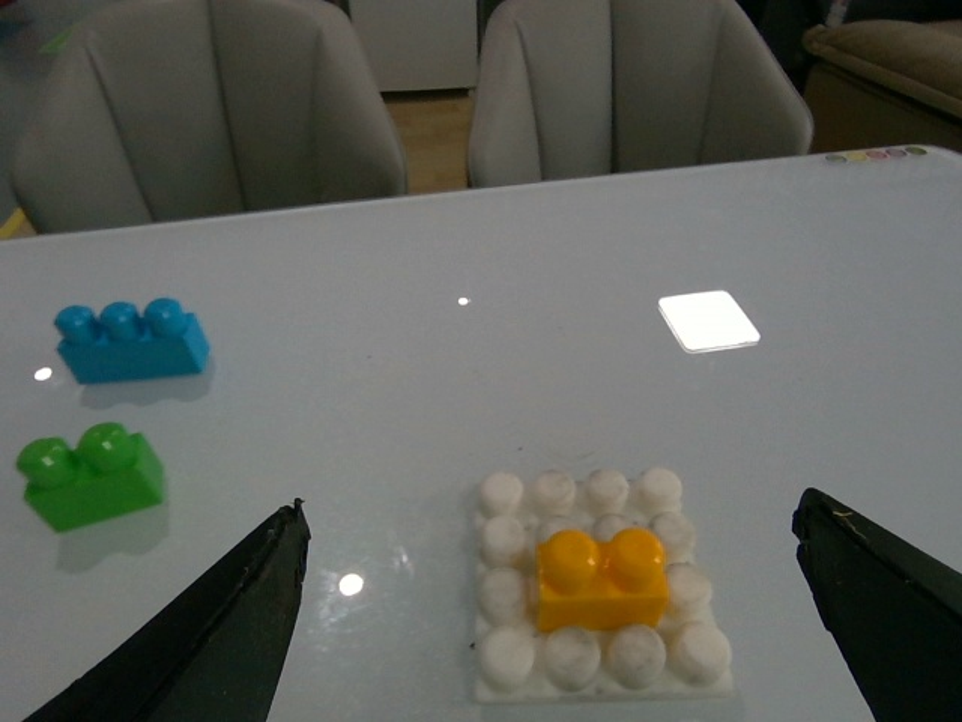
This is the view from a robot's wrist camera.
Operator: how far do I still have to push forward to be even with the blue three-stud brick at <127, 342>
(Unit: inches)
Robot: 12.6 in in the pointing direction.
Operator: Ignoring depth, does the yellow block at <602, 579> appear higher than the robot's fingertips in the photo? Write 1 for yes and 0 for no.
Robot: 0.
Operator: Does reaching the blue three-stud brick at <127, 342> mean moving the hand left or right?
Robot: Hmm, left.
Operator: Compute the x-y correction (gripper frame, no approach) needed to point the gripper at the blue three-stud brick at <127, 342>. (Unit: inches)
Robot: In the tool frame, pointing the fingers straight at the blue three-stud brick at <127, 342> calls for a shift of 10.8 in to the left and 5.3 in down.
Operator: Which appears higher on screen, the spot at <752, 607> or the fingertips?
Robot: In the 2D image, the fingertips appear higher than the spot at <752, 607>.
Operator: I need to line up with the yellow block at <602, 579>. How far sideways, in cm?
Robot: 5.0 cm to the right, approximately.
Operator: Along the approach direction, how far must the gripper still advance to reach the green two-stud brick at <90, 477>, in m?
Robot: The green two-stud brick at <90, 477> is 0.198 m ahead.
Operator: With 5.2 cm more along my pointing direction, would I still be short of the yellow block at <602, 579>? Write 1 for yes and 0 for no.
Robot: 1
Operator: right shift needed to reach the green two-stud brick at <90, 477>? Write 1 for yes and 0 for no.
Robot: 0
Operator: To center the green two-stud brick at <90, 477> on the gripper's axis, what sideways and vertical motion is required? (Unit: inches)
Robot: The sideways and vertical offset from the gripper's axis to the green two-stud brick at <90, 477> is 9.5 in to the left and 6.4 in down.
